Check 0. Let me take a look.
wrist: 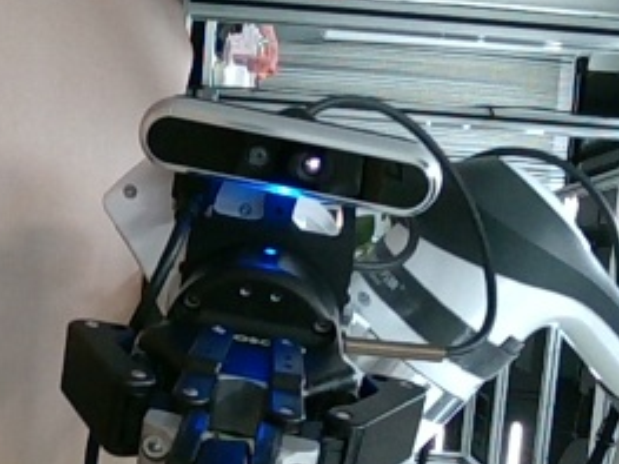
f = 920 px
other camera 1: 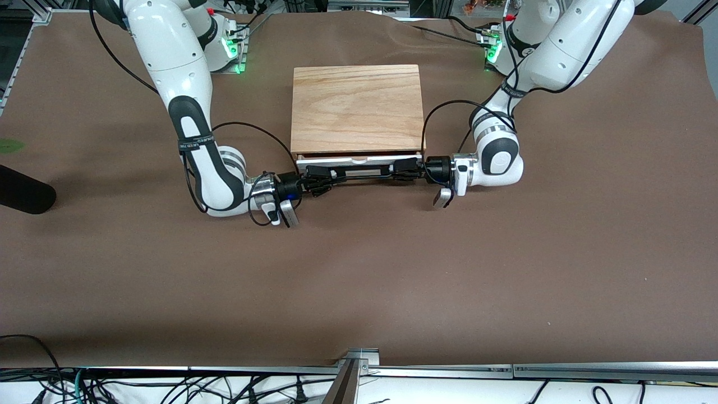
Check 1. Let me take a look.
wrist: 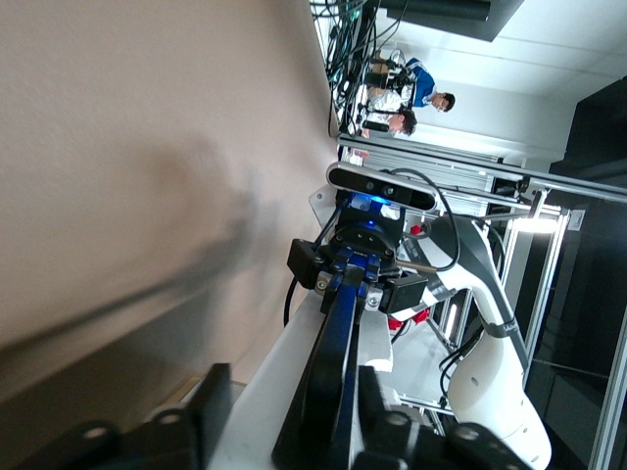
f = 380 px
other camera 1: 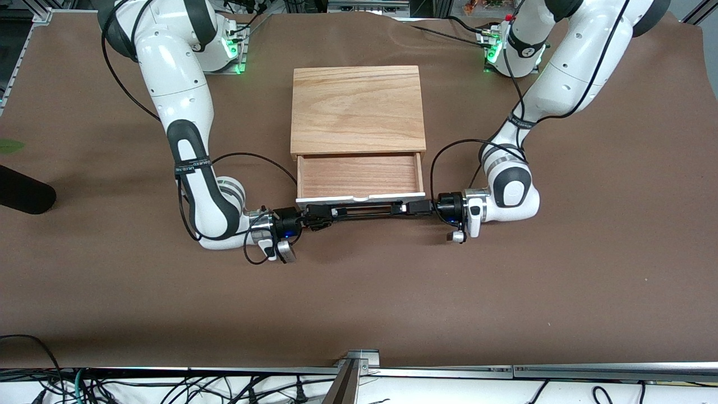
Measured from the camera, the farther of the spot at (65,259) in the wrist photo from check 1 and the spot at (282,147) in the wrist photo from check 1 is the spot at (282,147) in the wrist photo from check 1.
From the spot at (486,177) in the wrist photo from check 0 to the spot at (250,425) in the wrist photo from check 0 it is 324 millimeters.
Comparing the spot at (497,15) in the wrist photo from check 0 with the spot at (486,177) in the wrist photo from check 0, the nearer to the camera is the spot at (486,177) in the wrist photo from check 0.
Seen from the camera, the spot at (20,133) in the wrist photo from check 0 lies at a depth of 566 millimeters.
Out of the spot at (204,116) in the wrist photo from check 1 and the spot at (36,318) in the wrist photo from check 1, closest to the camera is the spot at (36,318) in the wrist photo from check 1.
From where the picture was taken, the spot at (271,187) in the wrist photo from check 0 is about 295 millimeters away.
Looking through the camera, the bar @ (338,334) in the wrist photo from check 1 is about 188 millimeters away.
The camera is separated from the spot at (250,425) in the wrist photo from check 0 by 216 millimeters.
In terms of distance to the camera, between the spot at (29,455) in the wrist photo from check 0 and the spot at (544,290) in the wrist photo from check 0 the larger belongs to the spot at (29,455) in the wrist photo from check 0.
